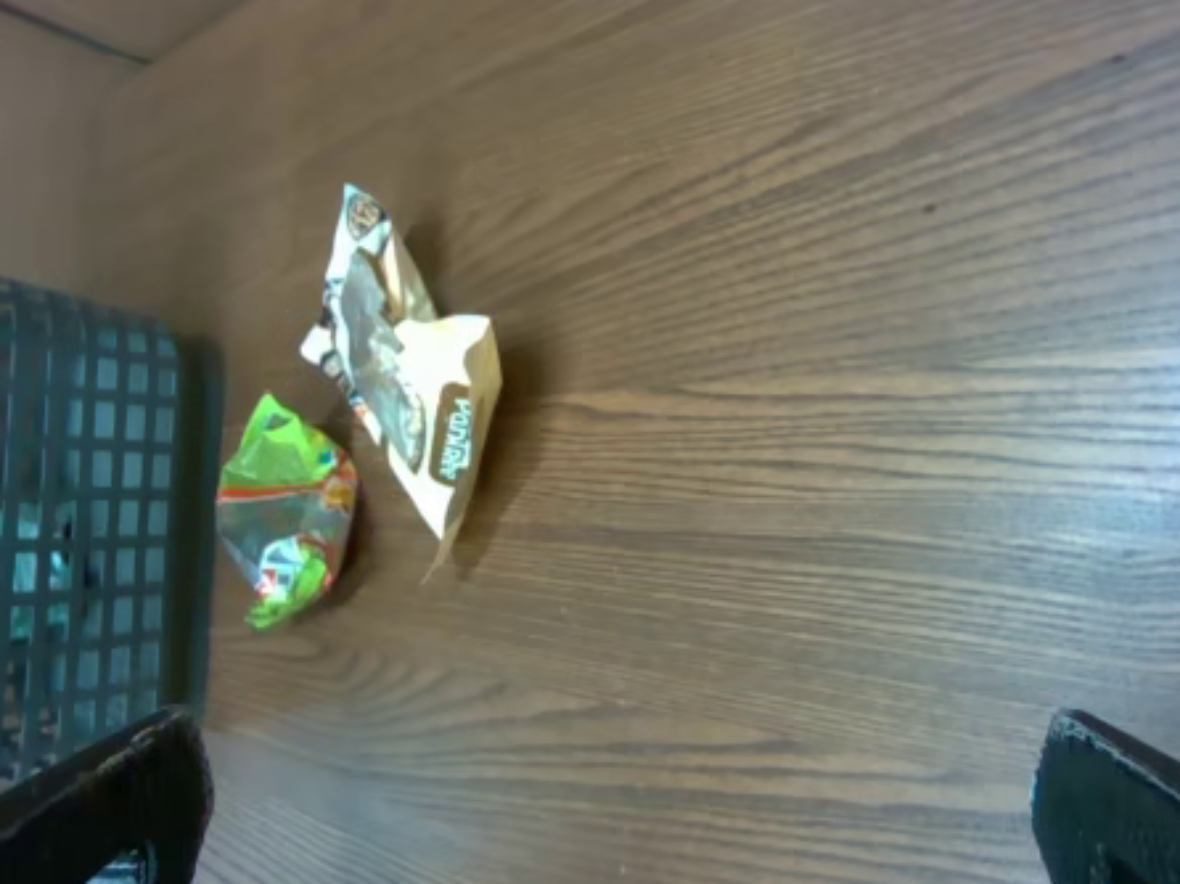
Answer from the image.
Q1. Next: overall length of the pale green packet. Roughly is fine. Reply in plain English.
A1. I make the pale green packet about 140 mm.

